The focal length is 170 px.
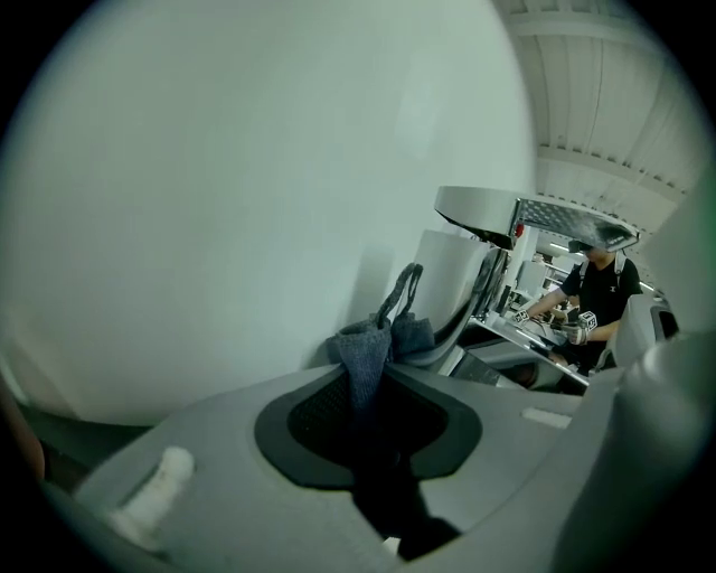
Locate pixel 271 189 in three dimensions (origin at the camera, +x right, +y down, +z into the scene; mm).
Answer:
(-43, -46, 70)

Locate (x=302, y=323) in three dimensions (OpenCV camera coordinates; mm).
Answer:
(-37, 26, 106)

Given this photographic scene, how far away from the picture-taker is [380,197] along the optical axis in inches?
4.43

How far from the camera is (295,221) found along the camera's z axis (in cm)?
8.3

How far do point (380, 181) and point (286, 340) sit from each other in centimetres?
12.6

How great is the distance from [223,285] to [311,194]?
66 mm

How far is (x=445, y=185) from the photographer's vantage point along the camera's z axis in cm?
15.3

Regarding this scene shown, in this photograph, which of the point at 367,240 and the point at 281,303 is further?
the point at 367,240

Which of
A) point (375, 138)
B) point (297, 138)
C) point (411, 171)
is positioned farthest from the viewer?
point (411, 171)

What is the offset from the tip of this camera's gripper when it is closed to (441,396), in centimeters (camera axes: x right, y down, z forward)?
(2.6, -0.7, -5.1)

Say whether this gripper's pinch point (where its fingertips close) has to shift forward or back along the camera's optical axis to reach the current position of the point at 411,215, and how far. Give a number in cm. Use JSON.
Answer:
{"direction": "forward", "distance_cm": 2.8}

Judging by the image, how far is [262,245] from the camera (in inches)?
3.01

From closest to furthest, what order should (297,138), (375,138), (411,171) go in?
(297,138)
(375,138)
(411,171)

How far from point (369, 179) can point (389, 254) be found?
59 millimetres

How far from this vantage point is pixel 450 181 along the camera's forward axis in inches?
6.22

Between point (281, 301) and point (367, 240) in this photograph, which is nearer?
point (281, 301)

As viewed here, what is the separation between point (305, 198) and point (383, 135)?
0.074 metres

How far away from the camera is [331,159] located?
82 mm

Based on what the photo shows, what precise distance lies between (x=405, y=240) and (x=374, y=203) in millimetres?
47

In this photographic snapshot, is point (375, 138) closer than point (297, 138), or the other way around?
point (297, 138)

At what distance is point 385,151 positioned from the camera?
0.100 metres

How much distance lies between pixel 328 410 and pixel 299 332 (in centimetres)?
5.2

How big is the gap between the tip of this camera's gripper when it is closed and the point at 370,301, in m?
0.049

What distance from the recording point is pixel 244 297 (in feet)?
0.256

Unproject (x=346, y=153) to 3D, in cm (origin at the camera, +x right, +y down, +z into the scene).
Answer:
(-0.8, -7.8, 8.5)

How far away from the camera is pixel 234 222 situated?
6.5 cm

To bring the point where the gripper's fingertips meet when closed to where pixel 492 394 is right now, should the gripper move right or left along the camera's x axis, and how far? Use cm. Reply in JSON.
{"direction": "right", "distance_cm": 4.8}
